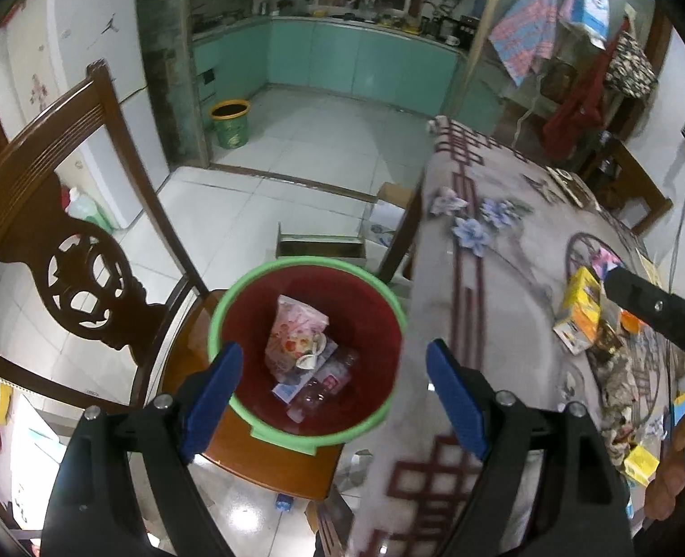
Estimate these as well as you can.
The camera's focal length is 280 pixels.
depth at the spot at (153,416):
0.061 metres
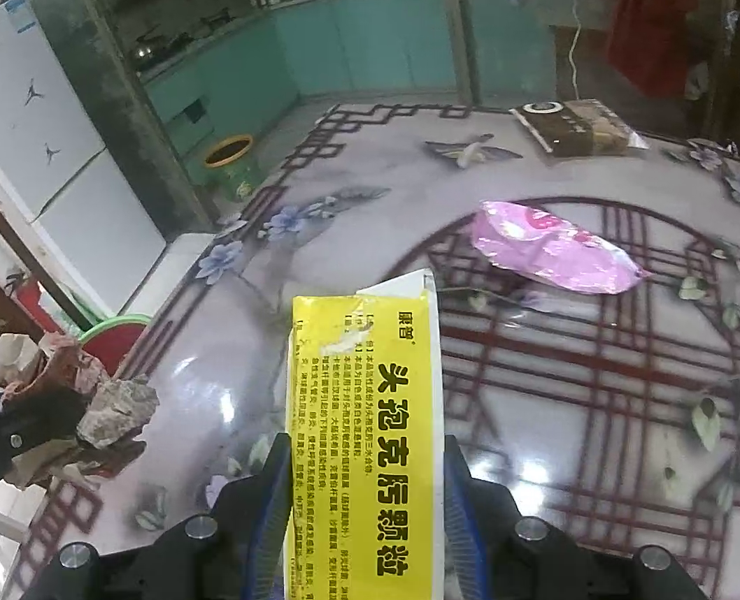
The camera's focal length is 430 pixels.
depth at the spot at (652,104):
0.826 metres
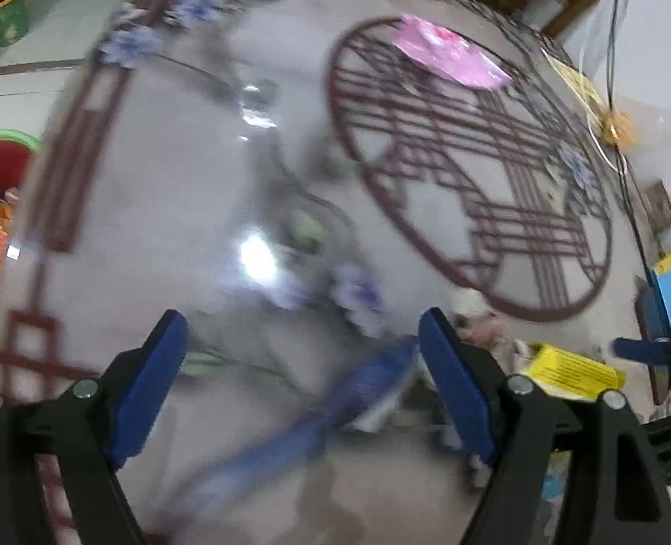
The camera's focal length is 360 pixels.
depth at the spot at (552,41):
0.615 metres
